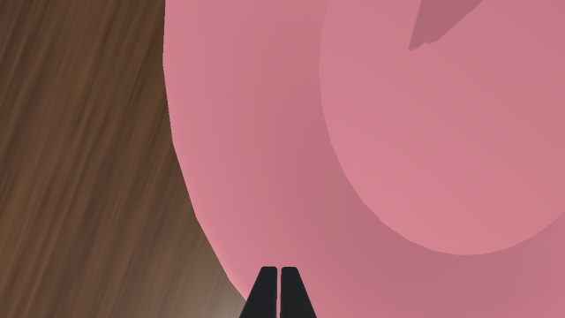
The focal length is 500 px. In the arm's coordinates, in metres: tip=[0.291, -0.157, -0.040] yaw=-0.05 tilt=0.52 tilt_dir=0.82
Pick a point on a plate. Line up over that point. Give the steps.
Plate: at (378, 149)
Spot straight below the gripper: (239, 249)
Gap right in the image ≈ 0.058 m
Gap up in the image ≈ 0.029 m
Image right, in the arm's axes = (cos(yaw), sin(yaw)) = (cos(-0.05), sin(-0.05)) = (0.999, -0.050)
Image up, in the arm's axes = (-sin(yaw), cos(yaw)) = (0.050, 0.999)
Move = gap right × image right + gap up × image up = 0.058 × (0.999, -0.050) + 0.029 × (0.050, 0.999) = (0.059, 0.026) m
New position = tip + move = (0.291, -0.157) + (0.059, 0.026) = (0.350, -0.131) m
Length of the move = √(0.059² + 0.026²) = 0.064 m
Lined up before the move (within 0.02 m)? 0.064 ≥ 0.02, so no
